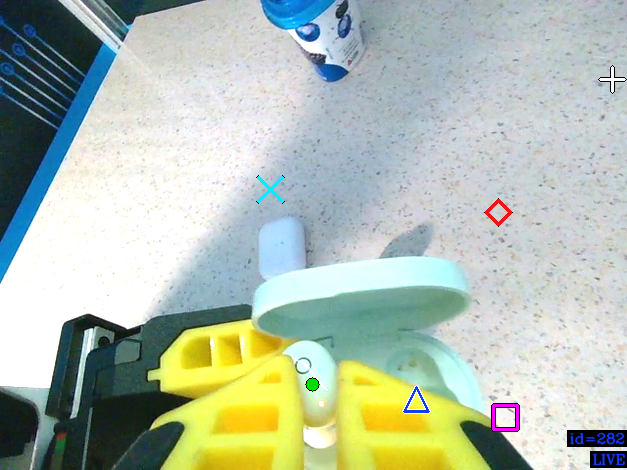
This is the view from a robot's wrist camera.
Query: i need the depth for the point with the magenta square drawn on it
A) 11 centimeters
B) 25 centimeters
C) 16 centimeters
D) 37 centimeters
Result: B)
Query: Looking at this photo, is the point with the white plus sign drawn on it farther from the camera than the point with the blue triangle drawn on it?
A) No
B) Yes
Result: B)
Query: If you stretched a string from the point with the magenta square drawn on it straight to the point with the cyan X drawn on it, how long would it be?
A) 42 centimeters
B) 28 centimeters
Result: B)
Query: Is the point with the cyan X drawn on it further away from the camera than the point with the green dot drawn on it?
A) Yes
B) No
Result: A)
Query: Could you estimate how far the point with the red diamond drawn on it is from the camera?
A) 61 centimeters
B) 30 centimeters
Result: B)
